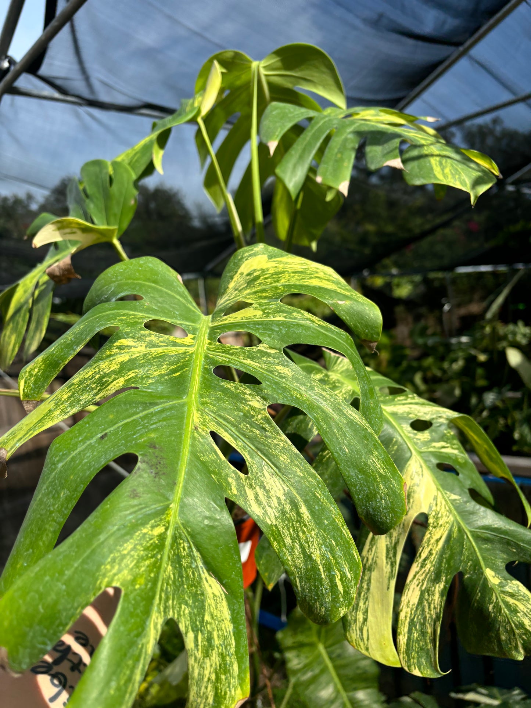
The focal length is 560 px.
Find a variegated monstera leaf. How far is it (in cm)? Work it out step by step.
Location: (376, 149)
Edge pixels: (260, 132), (498, 171)
Span in the image = sqrt((498 - 260)^2 + (171 - 132)^2) = 241 px
True span: about 27.6 cm
Distance = focal length * true span / span in the image = 560 * 27.6 / 241 = 64.1 cm
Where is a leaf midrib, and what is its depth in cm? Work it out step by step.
Location: (185, 443)
Edge pixels: (157, 602), (206, 318)
Span in the image = sqrt((206 - 157)^2 + (602 - 318)^2) = 288 px
True span: about 23.1 cm
Distance = focal length * true span / span in the image = 560 * 23.1 / 288 = 44.9 cm
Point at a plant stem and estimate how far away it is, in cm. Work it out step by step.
Location: (255, 156)
Edge pixels: (253, 61), (259, 243)
Span in the image = sqrt((259 - 253)^2 + (243 - 61)^2) = 182 px
True span: about 25.1 cm
Distance = focal length * true span / span in the image = 560 * 25.1 / 182 = 77.2 cm
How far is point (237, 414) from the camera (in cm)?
44.0
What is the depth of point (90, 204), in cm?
83.1
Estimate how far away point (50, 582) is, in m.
0.340
